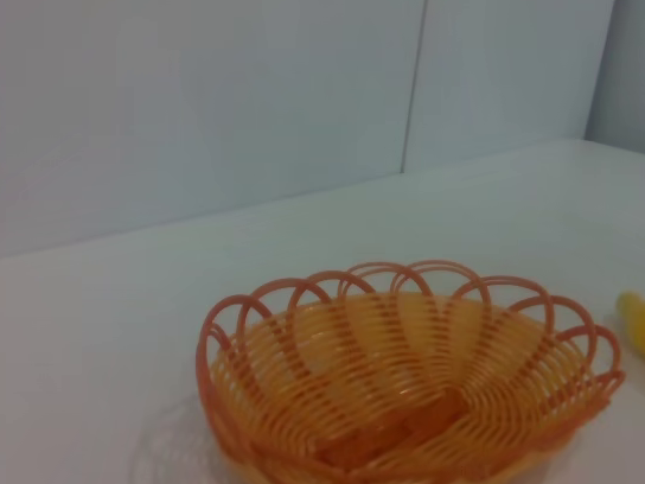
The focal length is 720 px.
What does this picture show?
An orange woven basket with a looped rim sits on a white surface in front of pale panels, with part of a yellow object at the right edge.

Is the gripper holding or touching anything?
No gripper is visible in the photo, and nothing is seen being held.

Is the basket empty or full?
The basket looks empty.

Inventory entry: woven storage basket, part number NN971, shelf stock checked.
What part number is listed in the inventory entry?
The part number listed is NN971.

What's the 3D distance the spot at column 8, row 203 to the basket at column 404, row 405? Measure in centimeters. No need to be exact. Don't use digits.
twenty-six centimetres

